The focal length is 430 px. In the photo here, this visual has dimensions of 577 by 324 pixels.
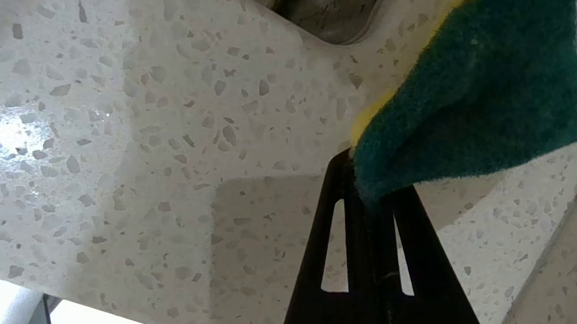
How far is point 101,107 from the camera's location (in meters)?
0.12

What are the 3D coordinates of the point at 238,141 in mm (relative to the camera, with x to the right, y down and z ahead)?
(-15, -6, 131)

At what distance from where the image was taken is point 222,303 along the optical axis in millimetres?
137

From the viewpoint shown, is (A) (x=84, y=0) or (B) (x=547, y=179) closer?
(A) (x=84, y=0)

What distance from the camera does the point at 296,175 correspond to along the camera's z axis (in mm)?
136

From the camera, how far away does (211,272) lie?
0.444ft

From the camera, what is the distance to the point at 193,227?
132mm

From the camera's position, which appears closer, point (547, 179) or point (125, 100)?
point (125, 100)

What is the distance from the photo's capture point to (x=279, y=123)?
0.436 feet

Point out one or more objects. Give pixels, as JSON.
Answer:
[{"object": "sponge", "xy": [481, 83]}]

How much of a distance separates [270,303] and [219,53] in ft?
0.27

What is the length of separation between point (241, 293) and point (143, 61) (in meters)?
0.08

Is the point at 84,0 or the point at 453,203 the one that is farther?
the point at 453,203

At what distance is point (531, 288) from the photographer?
159 millimetres

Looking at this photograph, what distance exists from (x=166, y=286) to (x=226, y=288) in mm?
18

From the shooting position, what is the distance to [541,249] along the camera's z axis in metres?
0.16

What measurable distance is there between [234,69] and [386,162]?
5.3cm

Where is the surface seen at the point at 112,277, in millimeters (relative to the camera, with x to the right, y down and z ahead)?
(-52, 35, 130)
